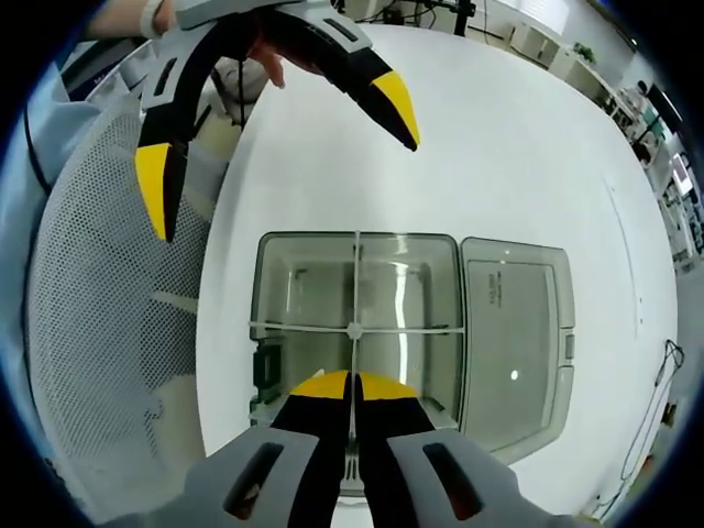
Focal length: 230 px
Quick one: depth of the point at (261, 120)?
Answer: 22.3 cm.
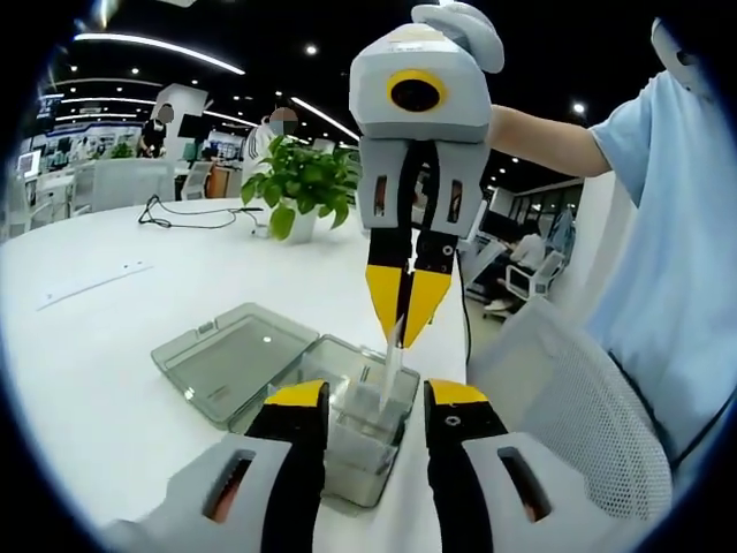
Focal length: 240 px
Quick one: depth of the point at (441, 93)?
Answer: 8.5 cm.
